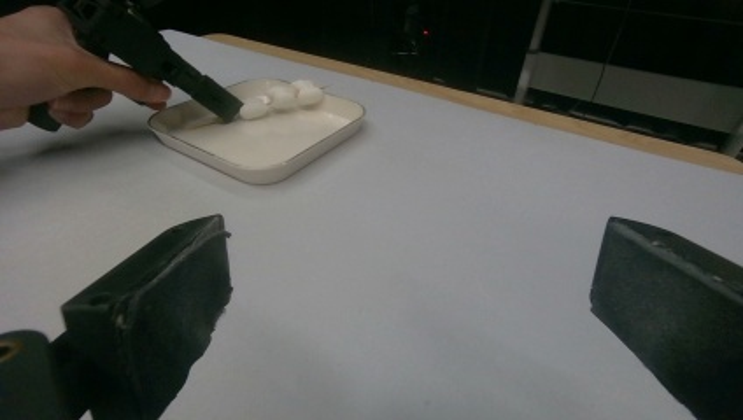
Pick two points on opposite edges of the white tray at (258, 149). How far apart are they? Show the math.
Physical span ≈ 14.8 cm
Edge pixels: (168, 145), (348, 136)
Span in the image = √((348 − 168)² + (145 − 136)²) = 180 px
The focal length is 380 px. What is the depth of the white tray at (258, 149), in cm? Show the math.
Depth = focal length × physical span ÷ span in the image = 380 × 14.8 ÷ 180 = 31.2 cm
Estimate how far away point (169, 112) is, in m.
0.339
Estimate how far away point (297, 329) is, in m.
0.186
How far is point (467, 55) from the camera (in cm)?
173.1
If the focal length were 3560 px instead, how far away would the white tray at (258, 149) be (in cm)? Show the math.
Depth = focal length × physical span ÷ span in the image = 3560 × 14.8 ÷ 180 = 292.7 cm
